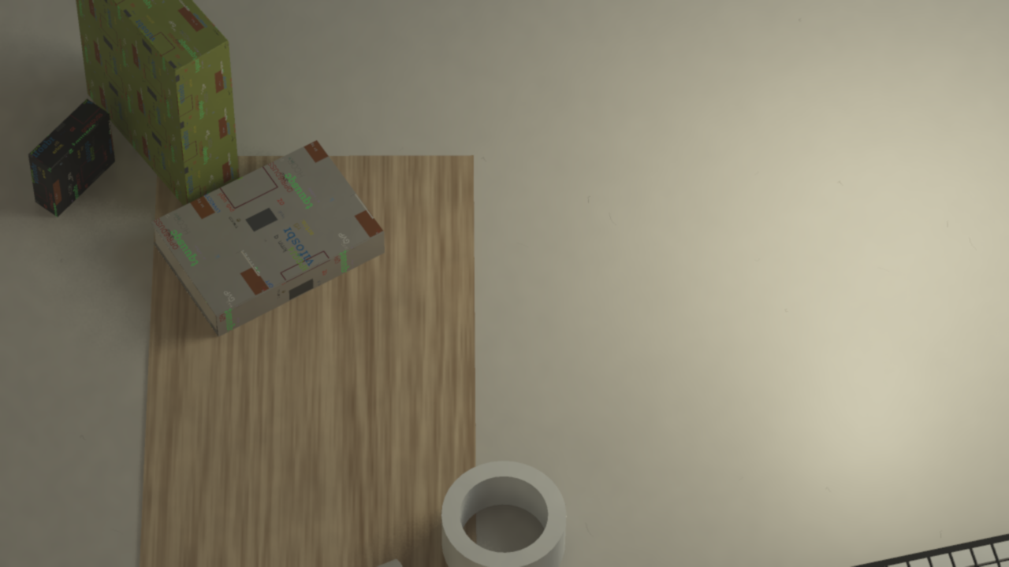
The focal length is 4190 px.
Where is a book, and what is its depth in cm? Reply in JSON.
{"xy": [268, 238], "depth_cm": 376.5}
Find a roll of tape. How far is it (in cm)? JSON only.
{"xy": [503, 491], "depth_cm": 363.4}
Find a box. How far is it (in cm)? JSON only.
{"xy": [164, 87], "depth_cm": 369.1}
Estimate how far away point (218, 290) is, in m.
3.734
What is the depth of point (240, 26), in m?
3.941
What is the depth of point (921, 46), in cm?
393.5
